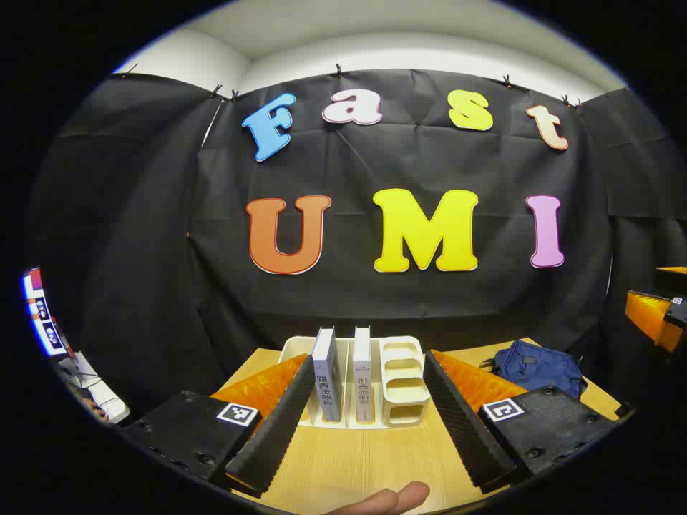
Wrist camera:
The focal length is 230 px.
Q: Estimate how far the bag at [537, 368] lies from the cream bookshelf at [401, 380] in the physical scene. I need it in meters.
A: Close to 0.372 m.
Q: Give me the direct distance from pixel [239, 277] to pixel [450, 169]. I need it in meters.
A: Roughly 0.801 m in a straight line.
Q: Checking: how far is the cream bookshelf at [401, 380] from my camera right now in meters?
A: Approximately 0.390 m.
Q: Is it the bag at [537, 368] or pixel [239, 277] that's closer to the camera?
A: Looks like the bag at [537, 368].
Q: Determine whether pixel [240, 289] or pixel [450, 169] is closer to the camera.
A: Pixel [450, 169] is nearer the lens.
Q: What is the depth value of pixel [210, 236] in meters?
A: Close to 0.732 m.
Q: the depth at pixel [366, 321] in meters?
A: Close to 0.682 m.
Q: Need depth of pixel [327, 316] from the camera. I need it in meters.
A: Somewhere near 0.694 m.
